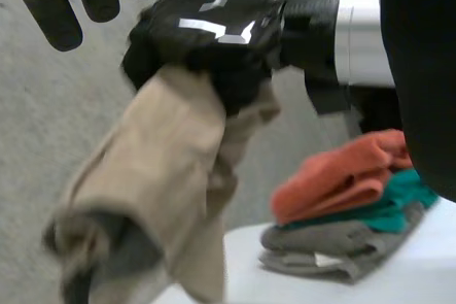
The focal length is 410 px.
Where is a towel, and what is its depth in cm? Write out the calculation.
Location: (344, 178)
Opposite edges: (330, 151), (349, 208)
Span in the image = √((349 − 330)² + (208 − 151)²) = 60 px
Real span ≈ 8.6 cm
Depth = focal length × real span / span in the image = 410 × 8.6 / 60 = 58.8 cm
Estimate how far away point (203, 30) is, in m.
0.282
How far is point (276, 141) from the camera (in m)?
1.242
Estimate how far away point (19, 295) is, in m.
0.593
